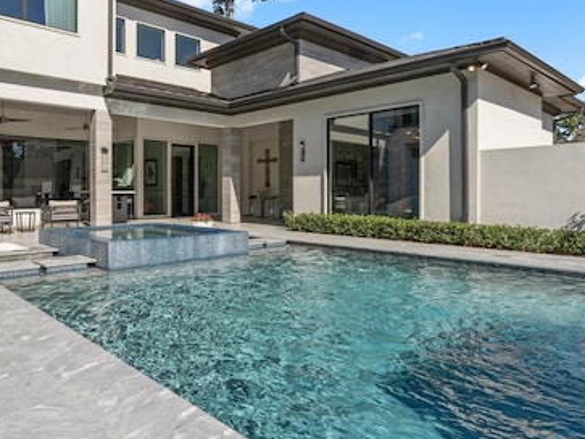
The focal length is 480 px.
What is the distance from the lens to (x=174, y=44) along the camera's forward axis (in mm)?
16725

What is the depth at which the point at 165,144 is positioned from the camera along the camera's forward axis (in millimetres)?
17272

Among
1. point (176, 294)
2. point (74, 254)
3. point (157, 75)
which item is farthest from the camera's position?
point (157, 75)

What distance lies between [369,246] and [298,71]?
7.03 meters

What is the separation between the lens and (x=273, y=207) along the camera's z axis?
1911 cm

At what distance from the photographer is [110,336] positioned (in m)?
4.69

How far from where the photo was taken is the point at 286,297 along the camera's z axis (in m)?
6.62

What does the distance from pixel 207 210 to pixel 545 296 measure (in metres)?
13.4

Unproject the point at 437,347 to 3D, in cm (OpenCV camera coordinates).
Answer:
(133, 120, 490)

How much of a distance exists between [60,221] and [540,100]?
531 inches

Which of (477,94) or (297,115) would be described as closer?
(477,94)

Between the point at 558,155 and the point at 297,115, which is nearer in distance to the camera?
the point at 558,155

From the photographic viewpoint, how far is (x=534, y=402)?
382 cm

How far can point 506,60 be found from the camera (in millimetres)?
10902

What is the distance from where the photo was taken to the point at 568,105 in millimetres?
17521

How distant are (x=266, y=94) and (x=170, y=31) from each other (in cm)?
504

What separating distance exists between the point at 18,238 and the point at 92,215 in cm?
222

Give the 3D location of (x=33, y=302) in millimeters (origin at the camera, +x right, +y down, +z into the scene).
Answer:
(-3236, 1036, 5677)

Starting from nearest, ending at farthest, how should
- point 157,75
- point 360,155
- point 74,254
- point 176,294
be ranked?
point 176,294
point 74,254
point 360,155
point 157,75

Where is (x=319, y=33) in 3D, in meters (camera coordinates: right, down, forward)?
(0.81, -5.99, 15.53)

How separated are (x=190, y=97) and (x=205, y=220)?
13.3 ft

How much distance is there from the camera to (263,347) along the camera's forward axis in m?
4.62
